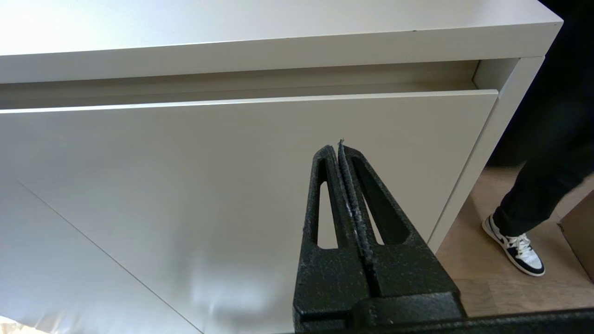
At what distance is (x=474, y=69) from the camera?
0.256 m

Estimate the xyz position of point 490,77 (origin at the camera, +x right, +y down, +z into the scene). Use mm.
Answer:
(159, -76, 246)

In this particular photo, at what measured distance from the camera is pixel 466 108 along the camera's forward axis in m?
0.250

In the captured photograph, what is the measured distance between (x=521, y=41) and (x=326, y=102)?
0.474 feet

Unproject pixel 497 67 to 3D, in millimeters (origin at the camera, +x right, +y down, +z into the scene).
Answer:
(159, -82, 237)

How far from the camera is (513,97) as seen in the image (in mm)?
239

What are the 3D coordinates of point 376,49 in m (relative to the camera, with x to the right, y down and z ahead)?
(0.056, -0.087, 0.216)

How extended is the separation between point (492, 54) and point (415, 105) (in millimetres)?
64

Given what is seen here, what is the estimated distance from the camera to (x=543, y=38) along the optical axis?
0.208m

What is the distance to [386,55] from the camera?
222mm

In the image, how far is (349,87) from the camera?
24.2 centimetres

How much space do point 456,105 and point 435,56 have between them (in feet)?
0.162

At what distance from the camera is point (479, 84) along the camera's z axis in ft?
0.846

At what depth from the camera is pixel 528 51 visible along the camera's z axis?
214mm

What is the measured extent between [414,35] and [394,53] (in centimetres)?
1.7

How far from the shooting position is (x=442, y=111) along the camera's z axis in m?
0.251

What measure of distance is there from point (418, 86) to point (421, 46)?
0.128 ft
